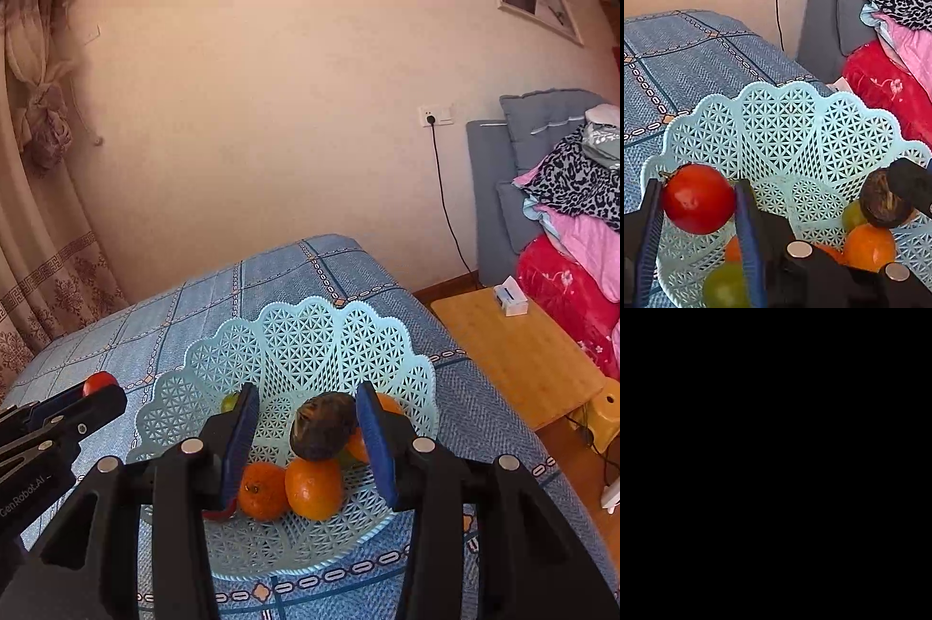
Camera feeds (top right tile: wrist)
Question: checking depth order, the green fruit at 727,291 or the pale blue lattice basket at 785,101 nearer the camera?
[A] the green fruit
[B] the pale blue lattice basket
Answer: A

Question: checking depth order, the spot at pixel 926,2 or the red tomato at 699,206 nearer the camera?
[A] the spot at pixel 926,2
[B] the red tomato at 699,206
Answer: B

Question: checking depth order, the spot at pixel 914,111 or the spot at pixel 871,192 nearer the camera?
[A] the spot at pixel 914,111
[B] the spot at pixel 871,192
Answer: B

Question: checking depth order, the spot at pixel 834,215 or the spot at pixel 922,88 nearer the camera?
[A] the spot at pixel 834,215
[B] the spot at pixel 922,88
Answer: A

